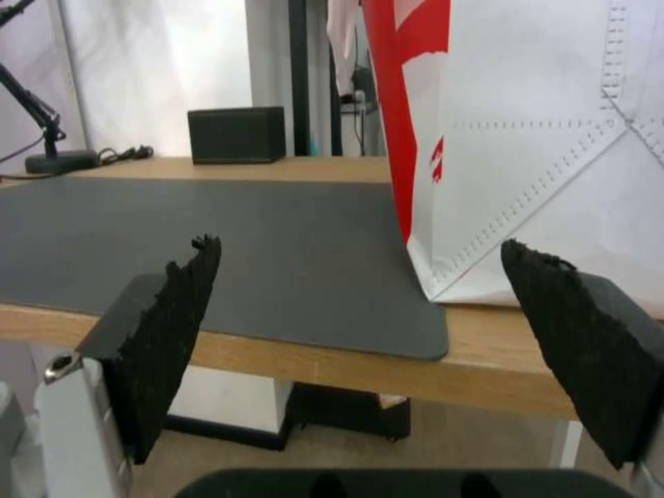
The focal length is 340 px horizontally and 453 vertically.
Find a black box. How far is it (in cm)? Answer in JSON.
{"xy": [247, 133], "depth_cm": 77.1}
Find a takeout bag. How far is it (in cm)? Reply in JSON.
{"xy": [522, 106], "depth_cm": 20.7}
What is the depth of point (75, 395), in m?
0.067
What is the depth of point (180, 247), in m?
0.388
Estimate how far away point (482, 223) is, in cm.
22.8
